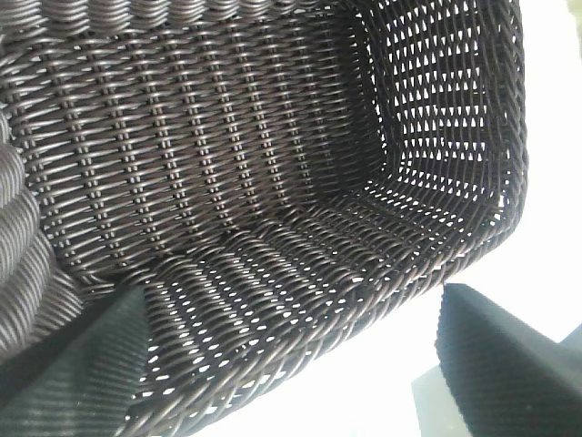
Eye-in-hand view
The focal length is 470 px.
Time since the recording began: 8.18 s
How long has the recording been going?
The recording has been going for 8.18 s.
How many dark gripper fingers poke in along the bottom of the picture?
There are two gripper fingers.
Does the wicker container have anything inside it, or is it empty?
It looks empty
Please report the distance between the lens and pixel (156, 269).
about 30.3 cm
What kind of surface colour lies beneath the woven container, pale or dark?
A pale, whitish surface
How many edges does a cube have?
Twelve edges
